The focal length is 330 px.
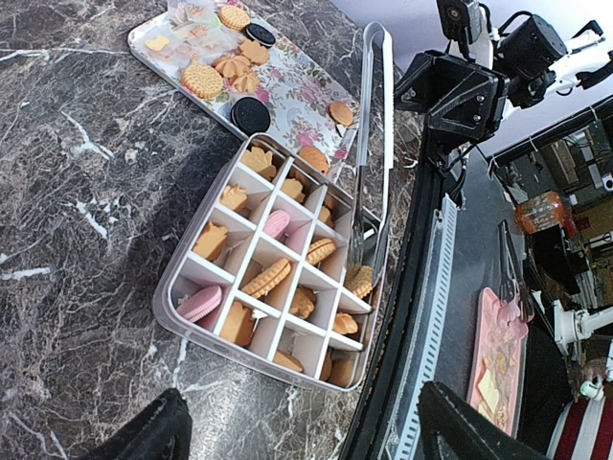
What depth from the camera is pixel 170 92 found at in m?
0.31

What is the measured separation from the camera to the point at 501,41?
284mm

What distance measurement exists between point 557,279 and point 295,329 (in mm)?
3835

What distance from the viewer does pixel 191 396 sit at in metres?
0.23

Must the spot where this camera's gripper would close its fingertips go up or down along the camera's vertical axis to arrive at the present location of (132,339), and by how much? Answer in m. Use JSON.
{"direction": "down", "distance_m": 0.029}

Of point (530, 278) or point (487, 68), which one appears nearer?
point (487, 68)

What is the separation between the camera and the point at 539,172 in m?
4.85

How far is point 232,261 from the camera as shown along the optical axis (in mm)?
259

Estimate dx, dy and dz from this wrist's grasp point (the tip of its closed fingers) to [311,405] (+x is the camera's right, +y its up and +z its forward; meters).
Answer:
(0.010, -0.115, 0.197)

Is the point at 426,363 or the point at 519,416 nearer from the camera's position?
the point at 426,363

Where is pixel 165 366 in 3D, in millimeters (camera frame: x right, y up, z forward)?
(-104, -106, 229)

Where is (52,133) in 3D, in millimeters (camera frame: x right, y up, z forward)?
(-215, 85, 223)

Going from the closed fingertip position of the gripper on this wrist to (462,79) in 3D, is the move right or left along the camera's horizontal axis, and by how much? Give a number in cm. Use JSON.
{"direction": "right", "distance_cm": 16.1}

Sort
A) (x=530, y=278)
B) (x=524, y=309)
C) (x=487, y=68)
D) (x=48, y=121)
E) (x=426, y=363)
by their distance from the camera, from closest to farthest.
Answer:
1. (x=48, y=121)
2. (x=487, y=68)
3. (x=426, y=363)
4. (x=524, y=309)
5. (x=530, y=278)

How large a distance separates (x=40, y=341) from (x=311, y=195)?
0.912 ft

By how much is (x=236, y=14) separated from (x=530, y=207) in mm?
920

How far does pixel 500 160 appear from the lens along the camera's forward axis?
812 mm

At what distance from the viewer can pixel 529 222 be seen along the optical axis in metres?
0.82

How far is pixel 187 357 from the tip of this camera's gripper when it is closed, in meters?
0.18

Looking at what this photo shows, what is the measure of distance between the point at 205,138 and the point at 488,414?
1.977ft

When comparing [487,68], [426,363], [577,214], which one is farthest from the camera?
[577,214]

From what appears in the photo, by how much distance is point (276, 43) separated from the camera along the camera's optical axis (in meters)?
0.43

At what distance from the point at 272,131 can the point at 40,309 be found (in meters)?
0.30

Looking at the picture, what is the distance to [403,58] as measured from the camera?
69.1cm

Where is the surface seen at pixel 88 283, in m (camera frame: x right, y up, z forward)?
(-0.160, -0.039, 0.214)

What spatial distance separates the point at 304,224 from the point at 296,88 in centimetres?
22.3
